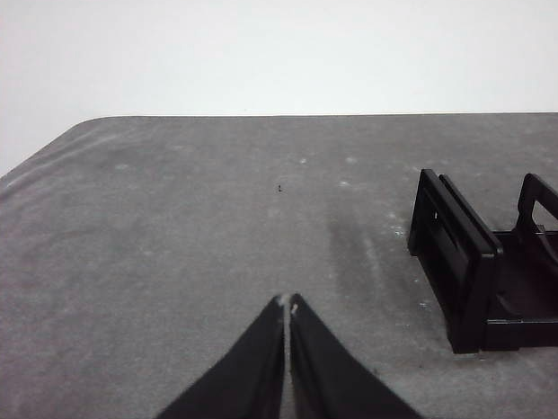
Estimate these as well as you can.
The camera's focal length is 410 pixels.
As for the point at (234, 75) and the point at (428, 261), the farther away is the point at (234, 75).
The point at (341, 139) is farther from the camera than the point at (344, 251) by 24.8 cm.
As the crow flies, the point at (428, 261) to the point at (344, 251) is 7.1 cm.
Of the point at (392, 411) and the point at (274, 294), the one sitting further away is the point at (274, 294).
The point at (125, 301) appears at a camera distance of 31.7 cm.
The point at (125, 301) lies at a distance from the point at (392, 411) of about 28.6 cm.
